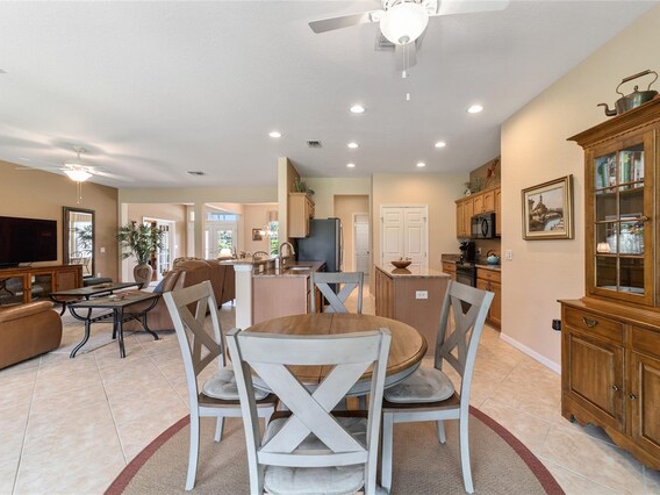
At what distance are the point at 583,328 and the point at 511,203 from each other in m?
1.94

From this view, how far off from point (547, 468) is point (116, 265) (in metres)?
9.03

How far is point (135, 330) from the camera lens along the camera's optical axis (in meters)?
4.24

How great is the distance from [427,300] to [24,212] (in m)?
7.24

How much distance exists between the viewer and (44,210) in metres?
6.15

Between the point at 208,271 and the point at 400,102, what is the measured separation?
11.8ft

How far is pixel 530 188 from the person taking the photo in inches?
118

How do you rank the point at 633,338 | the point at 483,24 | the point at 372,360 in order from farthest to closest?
the point at 483,24 > the point at 633,338 > the point at 372,360

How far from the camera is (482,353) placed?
3.18 m

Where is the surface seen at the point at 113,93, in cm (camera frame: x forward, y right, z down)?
(297, -206, -147)

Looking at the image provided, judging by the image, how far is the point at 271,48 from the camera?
2.23 metres

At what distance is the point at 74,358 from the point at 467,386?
12.8 ft

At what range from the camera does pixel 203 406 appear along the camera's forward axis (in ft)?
4.91

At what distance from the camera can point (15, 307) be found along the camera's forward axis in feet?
10.6

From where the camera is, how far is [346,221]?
346 inches

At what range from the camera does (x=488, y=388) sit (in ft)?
8.03

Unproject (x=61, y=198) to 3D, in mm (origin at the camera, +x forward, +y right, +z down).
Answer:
(6472, -5505, -1019)

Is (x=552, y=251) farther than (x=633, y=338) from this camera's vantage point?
Yes

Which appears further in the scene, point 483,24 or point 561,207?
point 561,207

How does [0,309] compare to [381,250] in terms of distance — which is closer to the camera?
[0,309]

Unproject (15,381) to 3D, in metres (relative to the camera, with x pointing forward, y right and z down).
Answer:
(2.81, -2.77, 1.19)

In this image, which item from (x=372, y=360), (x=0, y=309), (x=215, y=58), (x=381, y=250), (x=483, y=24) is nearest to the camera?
(x=372, y=360)

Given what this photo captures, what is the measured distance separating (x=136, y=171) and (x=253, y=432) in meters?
6.67
